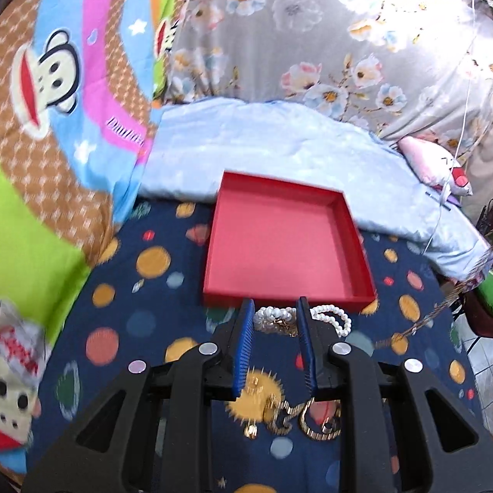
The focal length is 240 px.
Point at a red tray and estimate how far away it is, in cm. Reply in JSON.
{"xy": [283, 240], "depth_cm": 40.4}
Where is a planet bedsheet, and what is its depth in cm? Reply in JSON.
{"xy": [137, 307], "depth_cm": 26.8}
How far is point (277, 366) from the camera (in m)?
0.260
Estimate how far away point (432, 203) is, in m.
0.761
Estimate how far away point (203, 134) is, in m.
0.640
